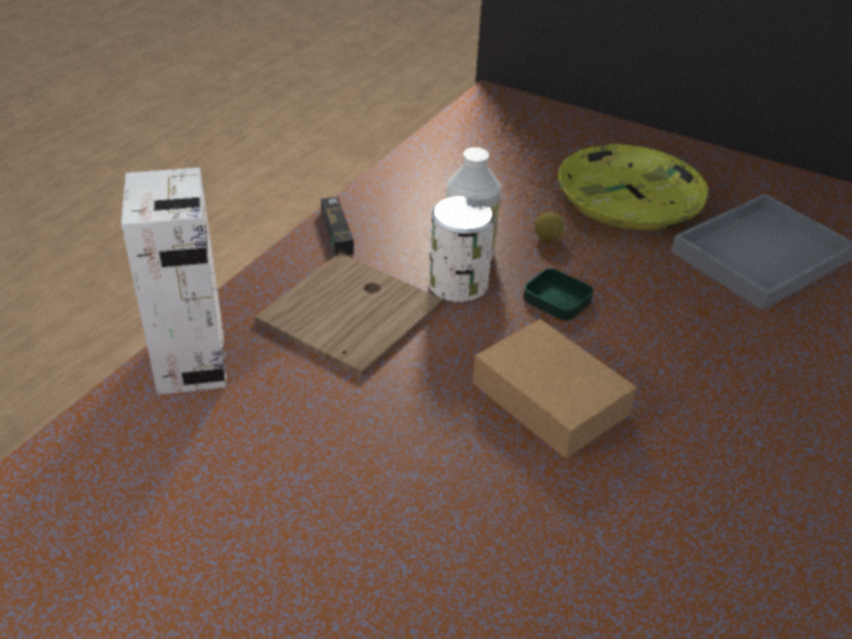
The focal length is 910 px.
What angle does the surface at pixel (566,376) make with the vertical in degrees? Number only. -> 90
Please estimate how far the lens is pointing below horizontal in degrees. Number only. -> 40
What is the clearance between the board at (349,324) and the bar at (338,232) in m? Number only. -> 0.007
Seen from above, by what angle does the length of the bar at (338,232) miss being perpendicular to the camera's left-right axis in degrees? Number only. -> 17
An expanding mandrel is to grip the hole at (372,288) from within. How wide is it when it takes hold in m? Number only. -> 0.022
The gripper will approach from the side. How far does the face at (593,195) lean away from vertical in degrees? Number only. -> 90
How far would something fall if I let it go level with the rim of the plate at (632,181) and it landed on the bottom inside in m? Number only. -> 0.026
